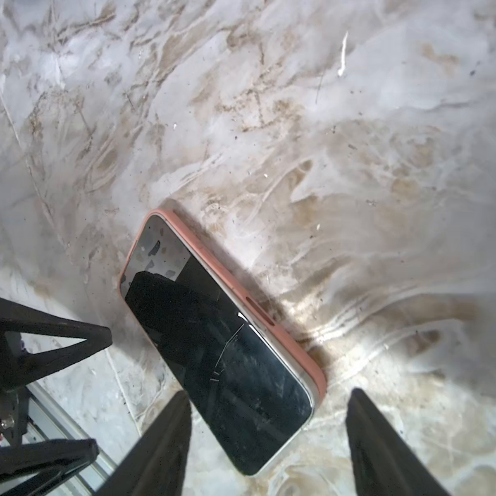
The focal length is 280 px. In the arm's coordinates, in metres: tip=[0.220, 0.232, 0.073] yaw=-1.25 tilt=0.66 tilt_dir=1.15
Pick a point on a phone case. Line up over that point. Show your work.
Phone case: pixel (276, 329)
Going straight down, the gripper lands at: (322, 344)
Gap right in the picture ≈ -0.025 m
Gap up in the picture ≈ 0.005 m
Picture right, in the arm's axes = (cos(yaw), sin(yaw)) = (cos(-1.25), sin(-1.25)) = (0.315, -0.949)
Picture up, in the arm's axes = (-sin(yaw), cos(yaw)) = (0.949, 0.315)
Move = gap right · picture right + gap up · picture up = -0.025 · (0.315, -0.949) + 0.005 · (0.949, 0.315) = (-0.003, 0.025) m
Target = tip + move = (0.220, 0.232) + (-0.003, 0.025) = (0.217, 0.257) m
Distance to move = √((-0.003)² + 0.025²) = 0.025 m
Lined up already (within 0.02 m)? 0.025 ≥ 0.02, so no
